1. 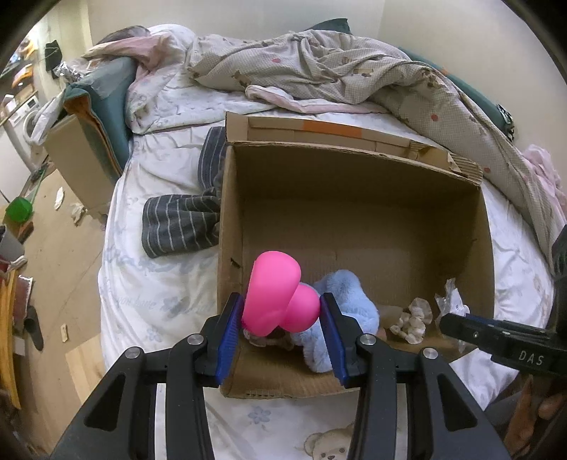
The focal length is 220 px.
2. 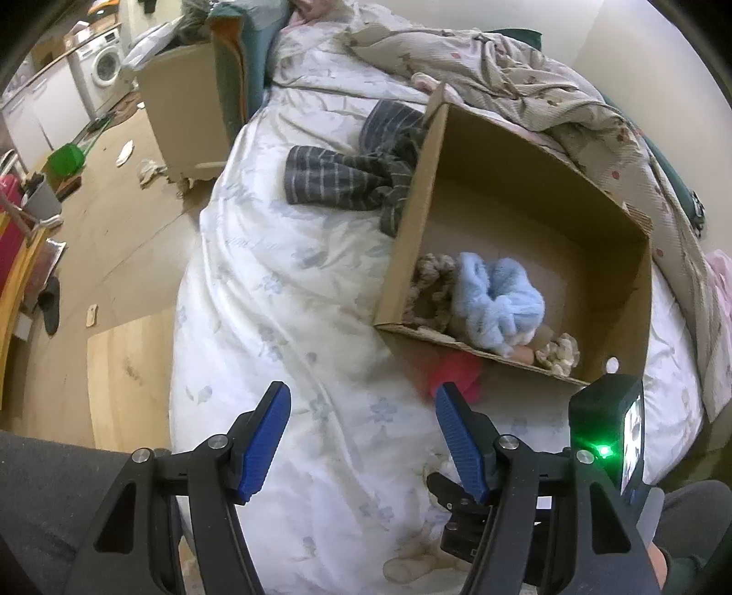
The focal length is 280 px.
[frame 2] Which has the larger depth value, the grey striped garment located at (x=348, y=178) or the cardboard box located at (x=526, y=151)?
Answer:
The grey striped garment.
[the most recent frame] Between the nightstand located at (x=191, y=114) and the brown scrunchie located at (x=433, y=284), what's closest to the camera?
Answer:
The brown scrunchie is closer.
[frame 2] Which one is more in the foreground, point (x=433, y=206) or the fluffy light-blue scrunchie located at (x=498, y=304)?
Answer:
The fluffy light-blue scrunchie located at (x=498, y=304) is the nearer one.
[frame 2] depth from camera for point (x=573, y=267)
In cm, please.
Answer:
Looks like 28.4 centimetres.
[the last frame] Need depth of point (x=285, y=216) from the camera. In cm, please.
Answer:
28.2 centimetres from the camera.
